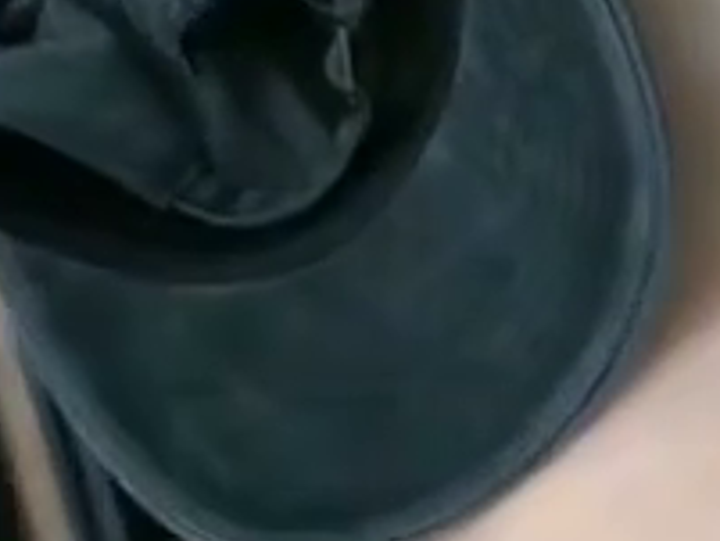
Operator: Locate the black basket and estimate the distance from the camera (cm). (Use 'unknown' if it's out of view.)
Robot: unknown
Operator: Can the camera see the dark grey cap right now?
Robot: Yes.
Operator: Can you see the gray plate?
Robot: No.
